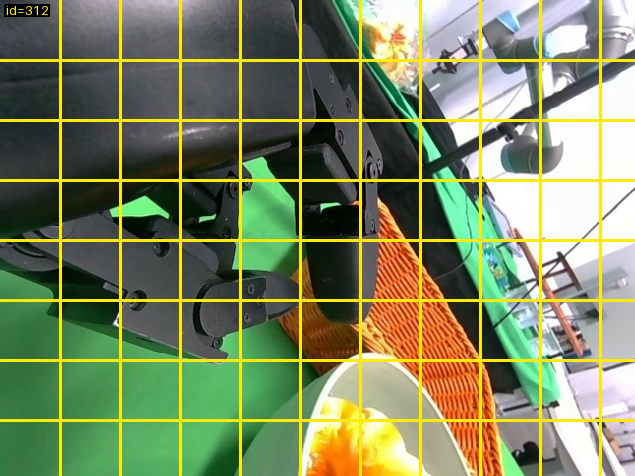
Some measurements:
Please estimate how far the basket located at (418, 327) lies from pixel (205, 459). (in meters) roughly 0.290 m
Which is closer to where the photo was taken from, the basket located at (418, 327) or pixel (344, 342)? pixel (344, 342)
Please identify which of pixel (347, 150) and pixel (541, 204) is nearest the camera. pixel (347, 150)
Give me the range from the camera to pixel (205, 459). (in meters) roughly 0.222 m
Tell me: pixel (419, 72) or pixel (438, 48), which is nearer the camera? pixel (419, 72)
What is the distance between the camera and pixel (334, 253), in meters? roughly 0.142 m
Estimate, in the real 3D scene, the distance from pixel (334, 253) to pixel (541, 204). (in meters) roughly 2.089 m
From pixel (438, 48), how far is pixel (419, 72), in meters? roughly 0.954 m
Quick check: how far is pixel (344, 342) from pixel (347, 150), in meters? roughly 0.198 m
